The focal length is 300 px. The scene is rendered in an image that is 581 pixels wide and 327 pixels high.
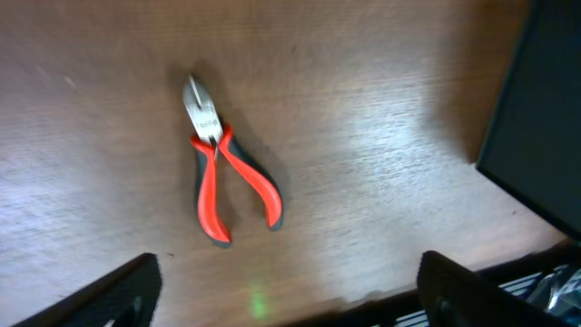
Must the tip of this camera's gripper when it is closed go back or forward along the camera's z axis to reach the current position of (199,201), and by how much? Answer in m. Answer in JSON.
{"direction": "forward", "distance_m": 0.068}

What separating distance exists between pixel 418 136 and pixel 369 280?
16.0cm

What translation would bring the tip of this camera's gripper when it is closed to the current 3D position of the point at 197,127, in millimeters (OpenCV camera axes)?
(-44, -51, 46)

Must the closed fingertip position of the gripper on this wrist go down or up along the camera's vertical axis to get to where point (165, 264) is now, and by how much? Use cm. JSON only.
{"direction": "down", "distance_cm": 3.5}

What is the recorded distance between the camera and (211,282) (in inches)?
8.80

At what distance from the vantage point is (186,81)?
13.8 cm

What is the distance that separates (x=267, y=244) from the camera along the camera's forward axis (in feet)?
0.715

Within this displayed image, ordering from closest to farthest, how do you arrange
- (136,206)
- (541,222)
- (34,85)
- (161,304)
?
(34,85), (136,206), (161,304), (541,222)

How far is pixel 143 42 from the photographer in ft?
0.409

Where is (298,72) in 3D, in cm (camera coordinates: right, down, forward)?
(0.4, -4.7, 15.1)

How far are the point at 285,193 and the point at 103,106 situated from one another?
0.112 m

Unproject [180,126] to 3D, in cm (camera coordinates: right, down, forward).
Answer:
(-5.6, -1.9, 15.0)

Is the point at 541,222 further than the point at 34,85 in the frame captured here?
Yes

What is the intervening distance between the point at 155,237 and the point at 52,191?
6.1cm

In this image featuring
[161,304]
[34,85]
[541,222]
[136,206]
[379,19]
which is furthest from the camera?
[541,222]

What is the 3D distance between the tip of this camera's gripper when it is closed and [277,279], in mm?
162

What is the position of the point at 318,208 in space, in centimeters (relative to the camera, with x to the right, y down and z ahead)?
(1.9, 3.2, 21.2)

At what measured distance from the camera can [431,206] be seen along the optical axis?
0.250 m

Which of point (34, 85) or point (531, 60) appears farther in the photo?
point (531, 60)

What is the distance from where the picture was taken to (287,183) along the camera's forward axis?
19.1cm

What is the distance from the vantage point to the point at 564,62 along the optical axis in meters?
0.158

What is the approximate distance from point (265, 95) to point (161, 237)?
11.2 cm

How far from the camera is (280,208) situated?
7.28 inches

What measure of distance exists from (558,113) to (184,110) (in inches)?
8.09

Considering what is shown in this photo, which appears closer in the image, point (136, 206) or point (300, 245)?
point (136, 206)

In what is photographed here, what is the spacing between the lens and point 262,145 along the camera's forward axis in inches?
6.68

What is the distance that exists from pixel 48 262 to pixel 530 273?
502 mm
